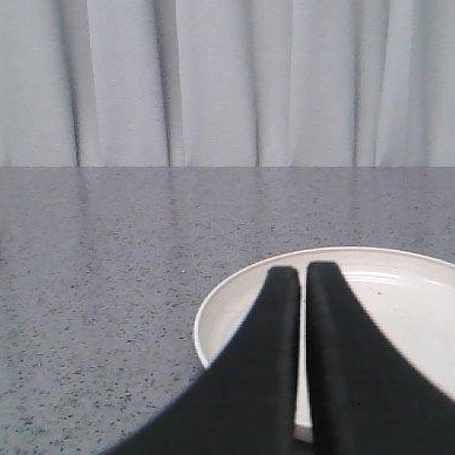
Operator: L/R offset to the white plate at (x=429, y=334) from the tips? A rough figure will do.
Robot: right by 8 cm
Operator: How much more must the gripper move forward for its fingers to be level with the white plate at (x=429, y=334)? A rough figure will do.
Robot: 19 cm
